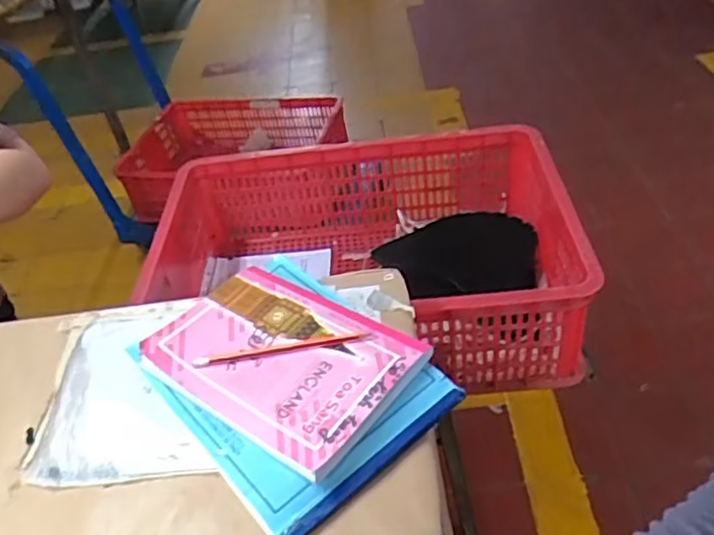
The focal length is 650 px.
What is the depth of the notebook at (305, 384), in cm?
65.2
